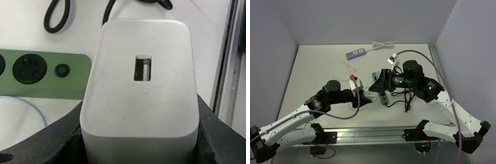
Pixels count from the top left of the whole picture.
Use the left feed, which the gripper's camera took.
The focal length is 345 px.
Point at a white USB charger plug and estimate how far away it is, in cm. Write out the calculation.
Location: (137, 107)
Opposite edges: (81, 128), (197, 128)
Span in the image = 197 - 81 = 116 px
Actual span ~ 2.9 cm
Distance = focal length * actual span / span in the image = 345 * 2.9 / 116 = 8.6 cm
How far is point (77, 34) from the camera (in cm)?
44.2
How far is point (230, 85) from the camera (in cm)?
44.1
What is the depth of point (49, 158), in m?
0.073
